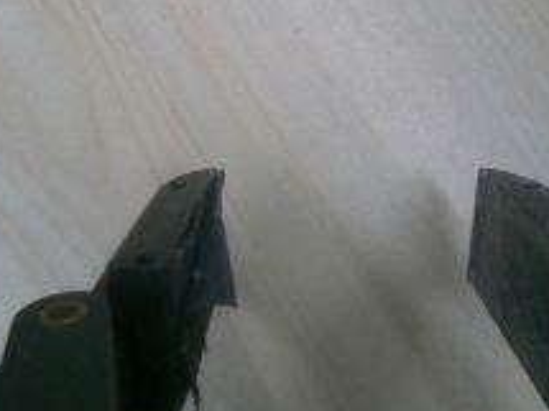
Estimate the camera's range to the spot at pixel (139, 24).
12.6 cm
Tell which is farther away: the spot at pixel (16, 90) or the spot at pixel (511, 241).
the spot at pixel (16, 90)
the depth at the spot at pixel (279, 310)?
12.5 cm
Find the depth of the spot at pixel (425, 271).
12.5 cm
In this photo, does the spot at pixel (328, 243) lie less than 20 cm from the point the shot was taken from?
yes
Let me know the depth of the spot at pixel (261, 136).
12.5 cm
